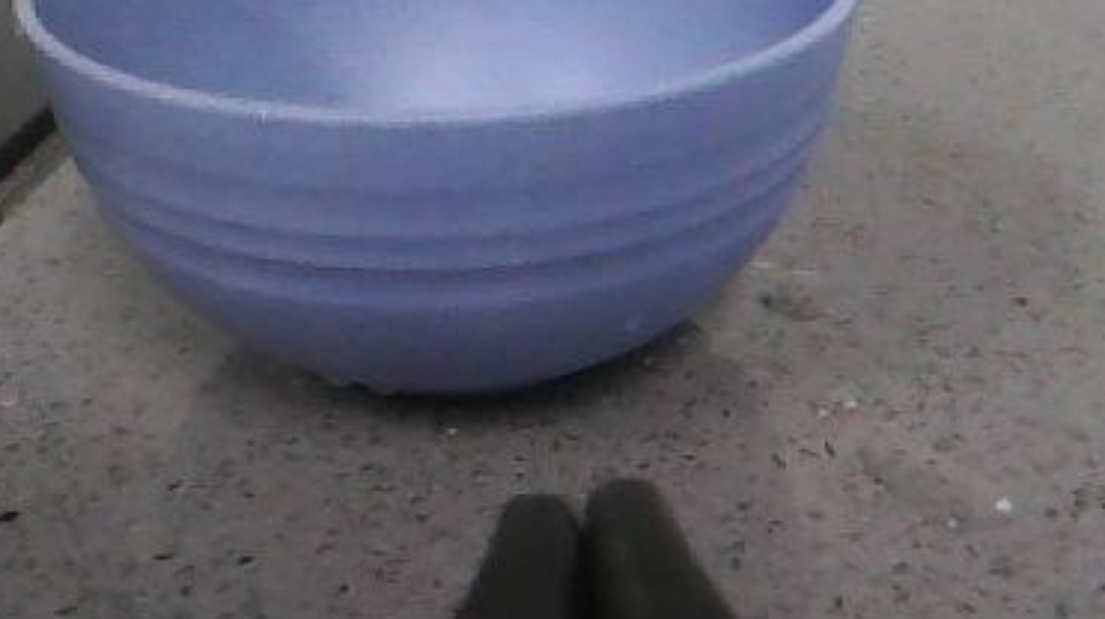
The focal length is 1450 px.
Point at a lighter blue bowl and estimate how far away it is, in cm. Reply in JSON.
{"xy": [442, 126], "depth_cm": 20.2}
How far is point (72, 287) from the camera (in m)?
0.313
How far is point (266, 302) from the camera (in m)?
0.230
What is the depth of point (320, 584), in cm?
22.7
